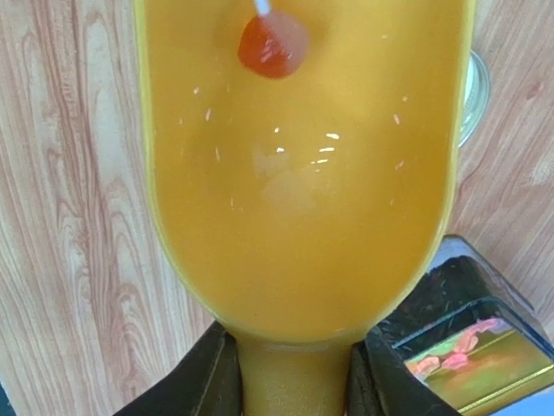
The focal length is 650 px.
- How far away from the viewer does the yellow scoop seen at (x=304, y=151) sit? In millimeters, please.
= 125
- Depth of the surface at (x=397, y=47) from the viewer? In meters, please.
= 0.120
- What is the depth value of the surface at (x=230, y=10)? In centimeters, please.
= 11.8
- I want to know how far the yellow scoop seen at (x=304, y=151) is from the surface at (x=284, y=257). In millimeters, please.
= 21
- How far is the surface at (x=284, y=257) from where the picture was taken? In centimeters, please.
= 12.6
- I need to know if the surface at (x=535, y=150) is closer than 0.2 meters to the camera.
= No.
